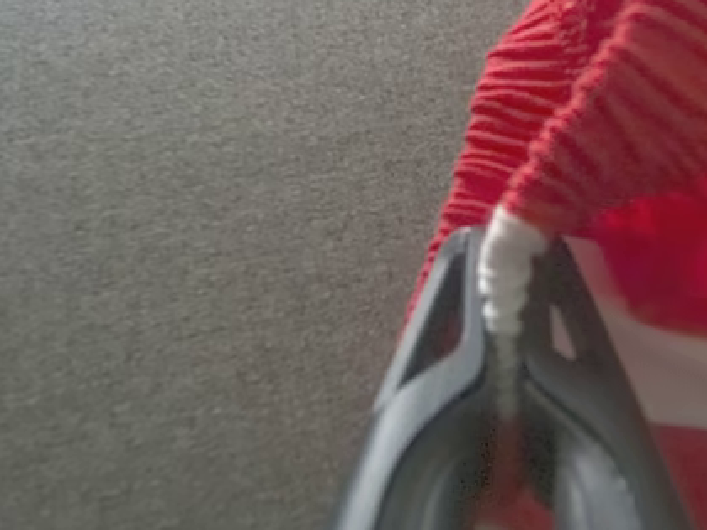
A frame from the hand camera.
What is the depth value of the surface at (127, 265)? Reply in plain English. The surface at (127, 265) is at a depth of 14.9 centimeters.
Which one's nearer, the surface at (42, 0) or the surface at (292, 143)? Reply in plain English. Checking the surface at (42, 0) against the surface at (292, 143), the one with less depth is the surface at (292, 143).
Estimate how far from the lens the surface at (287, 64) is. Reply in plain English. The camera sees the surface at (287, 64) at a depth of 16.7 centimeters.
